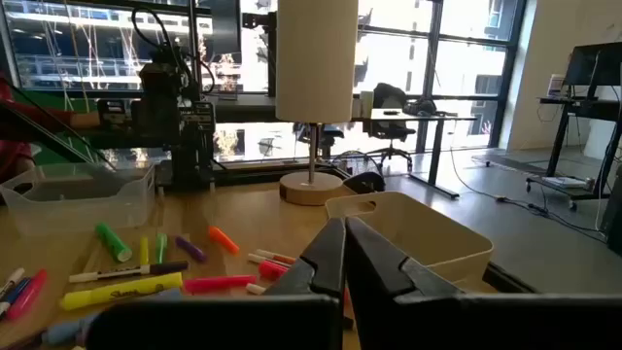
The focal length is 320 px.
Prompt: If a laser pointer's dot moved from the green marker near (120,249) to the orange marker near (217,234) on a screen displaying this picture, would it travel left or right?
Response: right

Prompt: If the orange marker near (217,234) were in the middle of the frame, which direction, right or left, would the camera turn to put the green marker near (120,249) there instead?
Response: left

